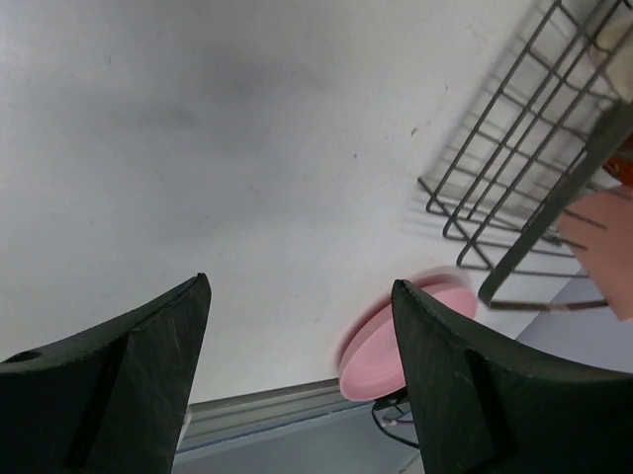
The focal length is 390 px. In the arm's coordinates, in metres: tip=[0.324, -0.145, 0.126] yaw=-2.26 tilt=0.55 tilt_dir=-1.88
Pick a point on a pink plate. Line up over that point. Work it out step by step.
Pink plate: at (370, 369)
Where the gripper would land: (211, 161)
Gap right in the image ≈ 0.154 m
Gap up in the image ≈ -0.338 m
Image right, in the arm's axes = (cos(yaw), sin(yaw)) = (cos(-2.26), sin(-2.26)) = (-0.636, -0.772)
Image up, in the arm's axes = (-sin(yaw), cos(yaw)) = (0.772, -0.636)
Move = gap right * image right + gap up * image up = 0.154 * (-0.636, -0.772) + (-0.338) * (0.772, -0.636) = (-0.359, 0.096) m
Goal = tip + move = (0.324, -0.145) + (-0.359, 0.096) = (-0.035, -0.049) m
Length of the move = sqrt((-0.359)^2 + 0.096^2) = 0.372 m
Lined up before moving (within 0.02 m)? 0.372 >= 0.02, so no
